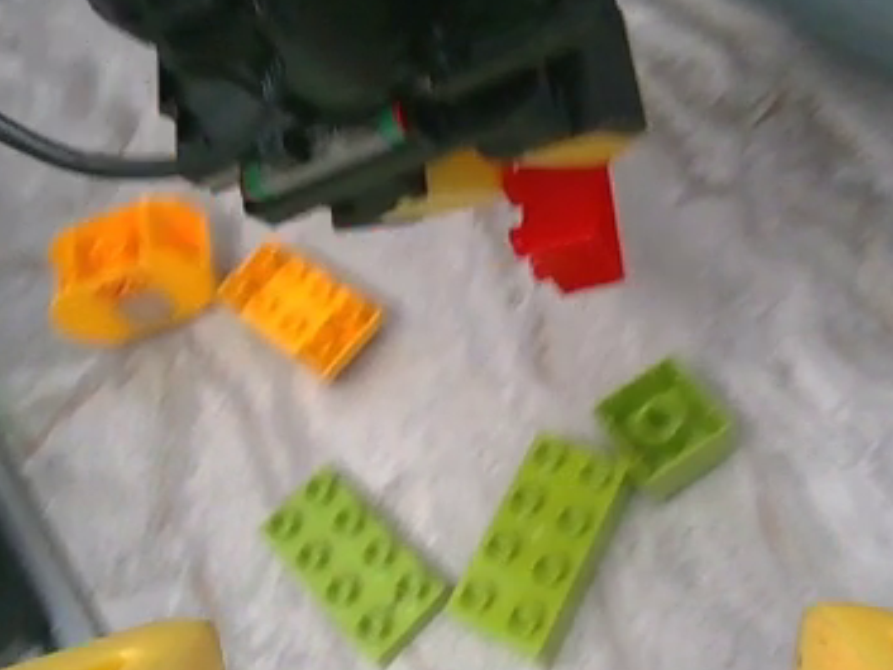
**If I want to set a napkin beside the orange lego located at column 287, row 297 on the side facing the red lego located at column 570, row 243, which side of the orange lego located at column 287, row 297 is that in the image, right or left?
A) left
B) right**
B) right

**Measuring horizontal pixel position from the image's left edge, is the red lego located at column 570, row 243 farther from that edge than the small green brick located at column 373, row 585?
A) yes
B) no**
A) yes

